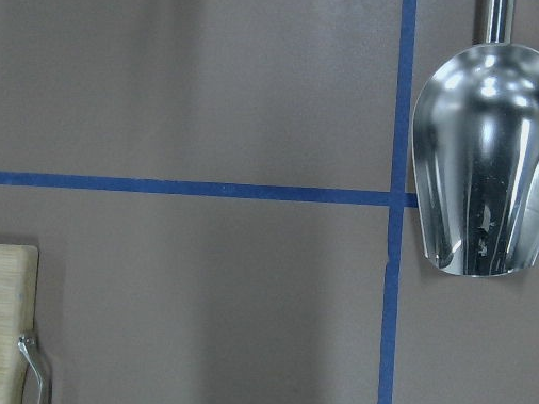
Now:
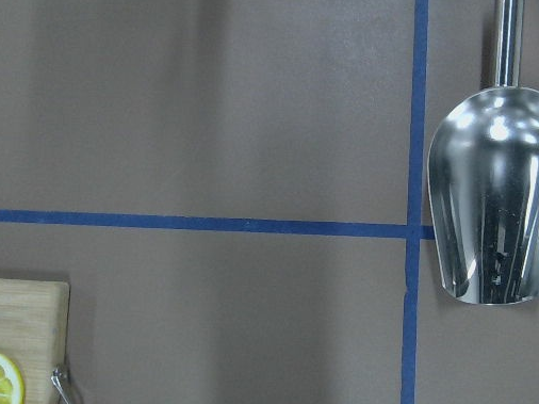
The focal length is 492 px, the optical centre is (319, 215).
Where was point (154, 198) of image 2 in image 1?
[127, 160]
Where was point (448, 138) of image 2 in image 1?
[435, 99]
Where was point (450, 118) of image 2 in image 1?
[437, 78]
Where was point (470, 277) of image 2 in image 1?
[454, 248]
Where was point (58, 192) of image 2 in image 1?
[26, 152]
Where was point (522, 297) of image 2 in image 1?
[508, 269]
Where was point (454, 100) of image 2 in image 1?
[442, 58]
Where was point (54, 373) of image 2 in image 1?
[21, 339]
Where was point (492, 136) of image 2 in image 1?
[482, 99]
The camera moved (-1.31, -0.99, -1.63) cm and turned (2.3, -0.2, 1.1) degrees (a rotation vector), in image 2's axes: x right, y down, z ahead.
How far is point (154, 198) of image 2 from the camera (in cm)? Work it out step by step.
In image 1: (127, 160)
Lens distortion: small
With the camera's turn undone = (127, 160) rotated by (-2.3, 0.2, -1.1) degrees = (129, 184)
Parallax in x = 129 − 154 = -25 px
Pixels from centre = 129 − 319 = -190 px
Depth = (focal length × move right − pixels from centre × move ahead) ÷ parallax = (492 × (-1.31) − (-190) × (-1.63)) ÷ (-25) = (-644.52 − 309.7) ÷ (-25) = -954.22 ÷ (-25) = 38.2 cm
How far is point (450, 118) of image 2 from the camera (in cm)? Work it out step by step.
In image 1: (437, 78)
Lens distortion: small
With the camera's turn undone = (437, 78) rotated by (-2.3, 0.2, -1.1) degrees = (435, 97)
Parallax in y = 97 − 118 = -21 px
Pixels from centre = 97 − 215 = -118 px
Depth = (focal length × move down − pixels from centre × move ahead) ÷ parallax = (492 × (-0.99) − (-118) × (-1.63)) ÷ (-21) = (-487.08 − 192.34) ÷ (-21) = -679.42 ÷ (-21) = 32.4 cm
